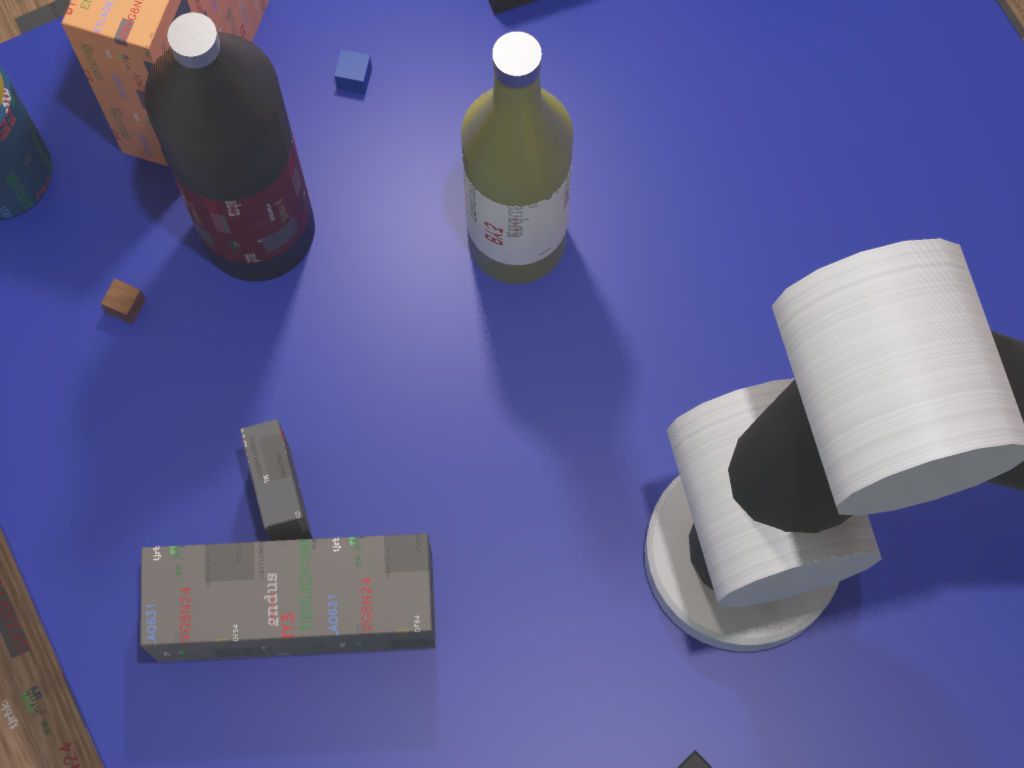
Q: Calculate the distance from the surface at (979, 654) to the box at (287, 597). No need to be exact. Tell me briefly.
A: It comes to 0.5 m.
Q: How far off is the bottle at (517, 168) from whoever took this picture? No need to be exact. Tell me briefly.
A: Estimated at 1.3 m.
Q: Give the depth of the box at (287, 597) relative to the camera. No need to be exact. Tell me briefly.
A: I'd estimate 1.3 m.
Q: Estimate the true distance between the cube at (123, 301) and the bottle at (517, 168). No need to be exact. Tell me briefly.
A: Close to 0.3 m.
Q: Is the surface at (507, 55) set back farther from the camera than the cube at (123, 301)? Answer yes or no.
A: no
